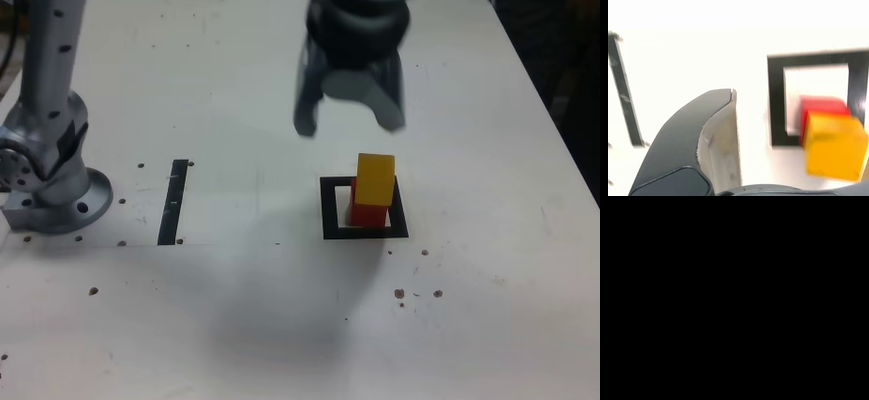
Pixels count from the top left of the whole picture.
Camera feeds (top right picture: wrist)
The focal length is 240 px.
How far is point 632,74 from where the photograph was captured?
0.935ft

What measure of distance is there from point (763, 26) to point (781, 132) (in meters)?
0.115

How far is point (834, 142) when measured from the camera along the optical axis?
0.173 metres

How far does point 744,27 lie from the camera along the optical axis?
0.800ft

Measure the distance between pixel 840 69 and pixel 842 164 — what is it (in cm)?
10.0

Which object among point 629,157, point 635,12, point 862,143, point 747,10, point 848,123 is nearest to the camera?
point 862,143

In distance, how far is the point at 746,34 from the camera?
0.245 metres

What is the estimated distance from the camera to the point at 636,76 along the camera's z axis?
28.5 cm

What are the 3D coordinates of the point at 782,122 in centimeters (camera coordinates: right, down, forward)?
(4.9, 2.8, 26.3)

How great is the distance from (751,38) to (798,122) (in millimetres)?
103

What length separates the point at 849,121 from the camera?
7.65 inches

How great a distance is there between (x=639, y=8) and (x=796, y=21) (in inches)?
6.62

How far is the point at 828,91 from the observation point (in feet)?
0.800

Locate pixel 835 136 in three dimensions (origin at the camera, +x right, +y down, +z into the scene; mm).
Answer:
(71, 28, 172)

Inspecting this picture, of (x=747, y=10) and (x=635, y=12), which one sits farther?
(x=635, y=12)

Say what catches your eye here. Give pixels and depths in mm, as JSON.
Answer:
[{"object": "yellow cube", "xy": [834, 145], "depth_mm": 173}, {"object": "red cube", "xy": [822, 107], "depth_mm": 223}]

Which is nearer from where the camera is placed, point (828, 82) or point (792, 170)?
point (828, 82)

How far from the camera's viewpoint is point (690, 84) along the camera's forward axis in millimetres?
273
